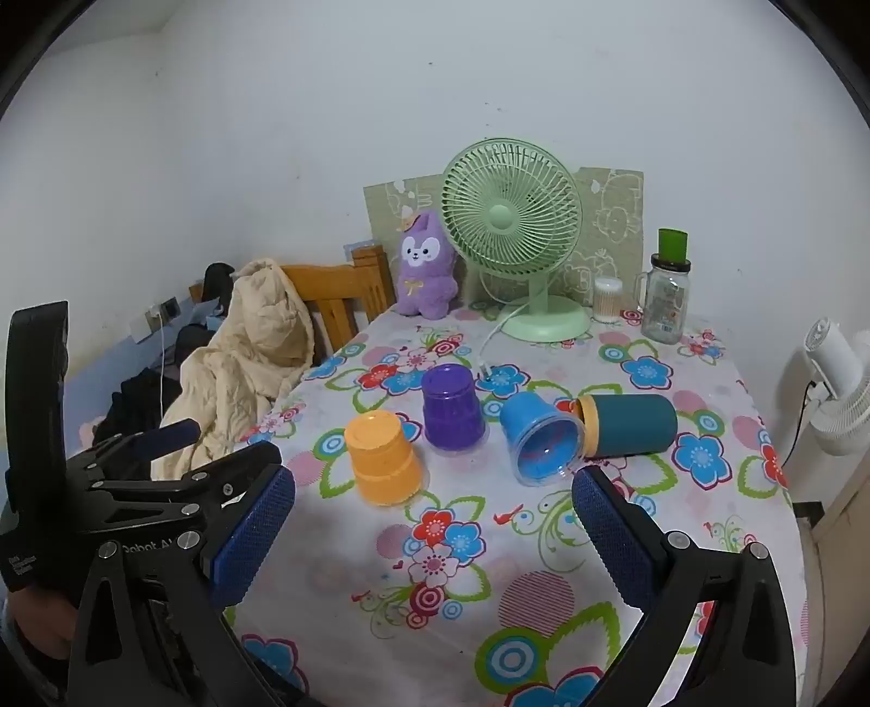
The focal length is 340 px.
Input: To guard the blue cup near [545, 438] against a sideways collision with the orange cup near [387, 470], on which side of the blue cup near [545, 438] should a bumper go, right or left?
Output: left
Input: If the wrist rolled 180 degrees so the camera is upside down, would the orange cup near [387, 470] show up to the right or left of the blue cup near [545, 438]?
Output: right
